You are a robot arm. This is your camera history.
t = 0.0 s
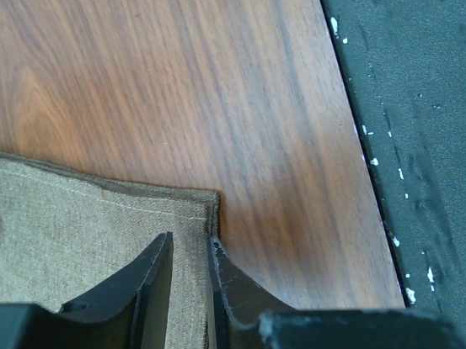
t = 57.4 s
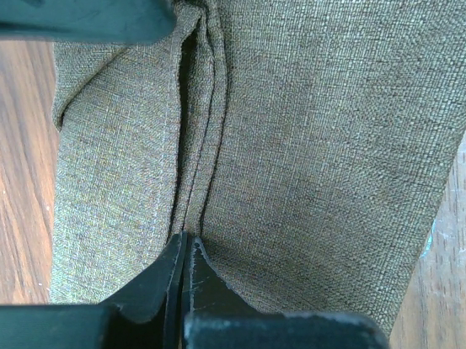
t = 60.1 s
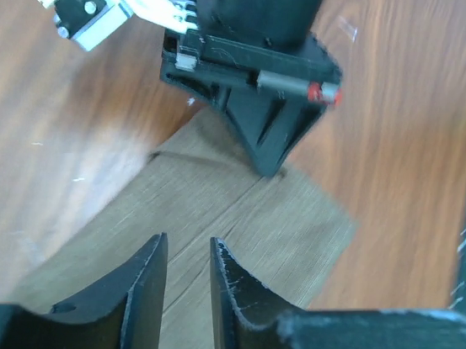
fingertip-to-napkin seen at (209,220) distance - 10 cm
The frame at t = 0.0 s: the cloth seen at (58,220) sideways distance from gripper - left by 8 cm
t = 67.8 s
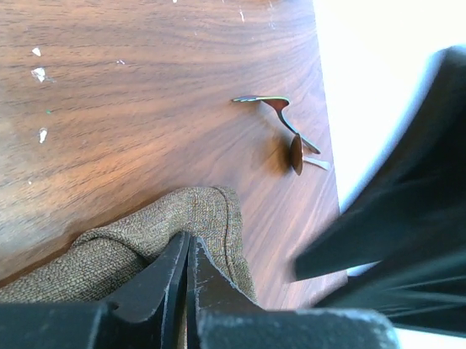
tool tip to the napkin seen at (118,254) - 4 cm
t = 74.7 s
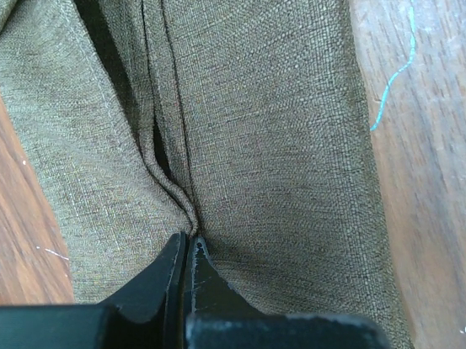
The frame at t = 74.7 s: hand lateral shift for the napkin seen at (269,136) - right by 3 cm
